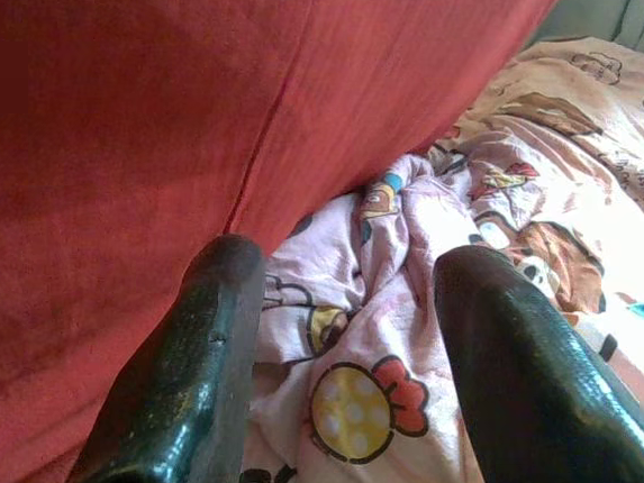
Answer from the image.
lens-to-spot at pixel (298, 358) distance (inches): 14.8
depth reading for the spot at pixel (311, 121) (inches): 7.9
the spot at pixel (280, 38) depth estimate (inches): 5.1
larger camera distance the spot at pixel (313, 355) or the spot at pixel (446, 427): spot at pixel (313, 355)
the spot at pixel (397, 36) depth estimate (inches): 9.0
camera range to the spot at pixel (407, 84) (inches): 12.4
